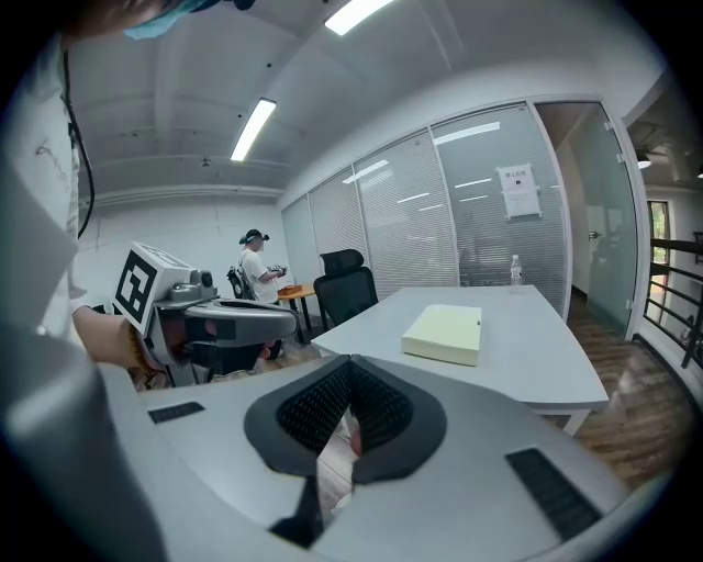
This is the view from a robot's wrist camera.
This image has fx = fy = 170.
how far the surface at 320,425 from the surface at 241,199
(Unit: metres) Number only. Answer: 4.14
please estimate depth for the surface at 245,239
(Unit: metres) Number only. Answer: 1.74
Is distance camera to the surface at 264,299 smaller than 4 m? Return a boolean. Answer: true
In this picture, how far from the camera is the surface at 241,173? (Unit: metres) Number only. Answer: 2.70
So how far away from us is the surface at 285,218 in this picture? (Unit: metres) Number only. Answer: 3.39
